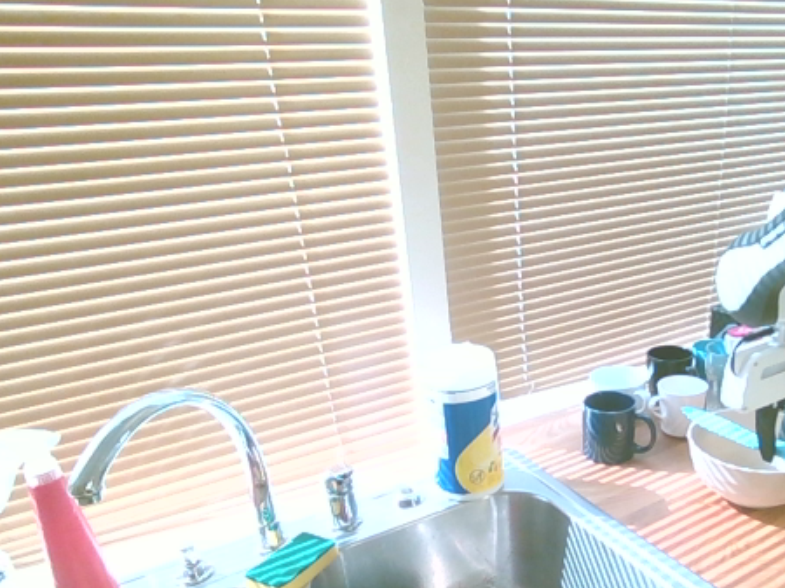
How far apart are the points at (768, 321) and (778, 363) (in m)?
0.14
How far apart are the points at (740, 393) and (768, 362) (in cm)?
5.1
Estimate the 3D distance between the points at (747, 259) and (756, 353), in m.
0.16
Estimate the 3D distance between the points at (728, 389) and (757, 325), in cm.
13.3
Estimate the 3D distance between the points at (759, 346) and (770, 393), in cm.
6.2
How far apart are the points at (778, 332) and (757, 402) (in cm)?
8.6
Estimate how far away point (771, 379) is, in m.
0.83
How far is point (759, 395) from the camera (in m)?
0.83
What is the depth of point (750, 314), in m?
0.70
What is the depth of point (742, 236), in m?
0.70
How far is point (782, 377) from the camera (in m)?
0.84
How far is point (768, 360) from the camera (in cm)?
81.9
